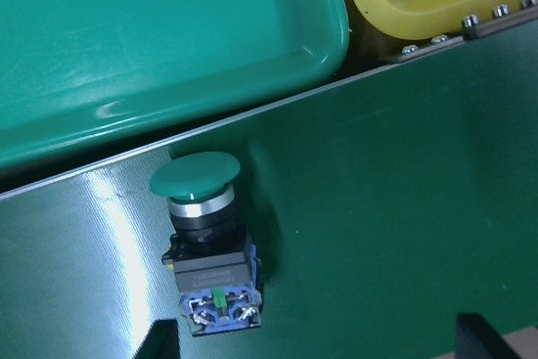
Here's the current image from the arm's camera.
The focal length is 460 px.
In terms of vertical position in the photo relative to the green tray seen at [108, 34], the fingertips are further down.
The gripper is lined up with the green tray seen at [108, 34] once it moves 11.3 centimetres to the left and 12.0 centimetres up.
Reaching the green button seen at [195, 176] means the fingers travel 4.7 centimetres to the left, 4.9 centimetres up and 3.1 centimetres forward.
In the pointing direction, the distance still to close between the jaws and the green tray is 11.8 centimetres.
